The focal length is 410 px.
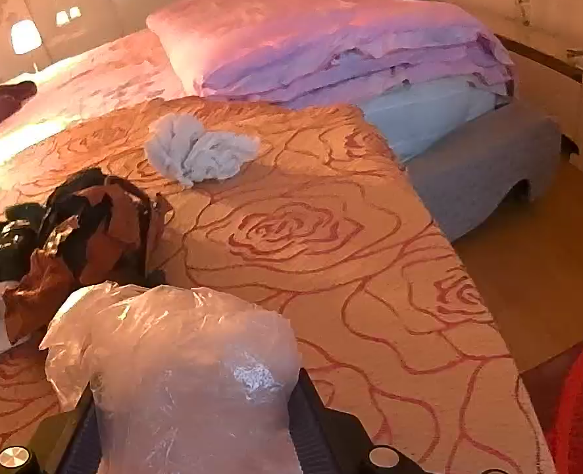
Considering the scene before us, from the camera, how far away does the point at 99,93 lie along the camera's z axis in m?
1.10

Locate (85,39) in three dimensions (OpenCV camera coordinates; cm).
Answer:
(-172.2, -184.5, 299.8)

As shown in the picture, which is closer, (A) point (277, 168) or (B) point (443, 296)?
(B) point (443, 296)

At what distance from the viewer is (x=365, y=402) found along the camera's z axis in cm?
16.2

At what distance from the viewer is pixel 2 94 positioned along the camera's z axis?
1335 mm

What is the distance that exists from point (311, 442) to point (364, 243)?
6.40 inches

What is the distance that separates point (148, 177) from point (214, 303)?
255 mm

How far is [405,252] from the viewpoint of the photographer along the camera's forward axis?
22.9cm

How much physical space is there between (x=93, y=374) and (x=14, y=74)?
3917 mm

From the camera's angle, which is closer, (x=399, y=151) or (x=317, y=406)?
(x=317, y=406)

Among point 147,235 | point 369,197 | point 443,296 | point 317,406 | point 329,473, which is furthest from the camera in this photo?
point 369,197

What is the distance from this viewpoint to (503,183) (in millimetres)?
1004

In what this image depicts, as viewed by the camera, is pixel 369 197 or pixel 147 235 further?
pixel 369 197

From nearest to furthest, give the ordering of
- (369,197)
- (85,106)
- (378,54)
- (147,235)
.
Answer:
(147,235), (369,197), (378,54), (85,106)

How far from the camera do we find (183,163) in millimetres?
293

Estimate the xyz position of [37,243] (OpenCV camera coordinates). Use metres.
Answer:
(-0.153, 0.001, 0.212)

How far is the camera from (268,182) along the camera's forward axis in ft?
0.98

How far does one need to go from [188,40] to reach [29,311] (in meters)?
0.95

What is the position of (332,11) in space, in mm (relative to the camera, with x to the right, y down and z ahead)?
(130, -559, 901)

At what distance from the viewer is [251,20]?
0.92 metres

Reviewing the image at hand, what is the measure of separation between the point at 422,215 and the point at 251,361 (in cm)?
19.1

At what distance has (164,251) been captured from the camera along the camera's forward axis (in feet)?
0.83

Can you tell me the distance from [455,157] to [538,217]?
464 millimetres
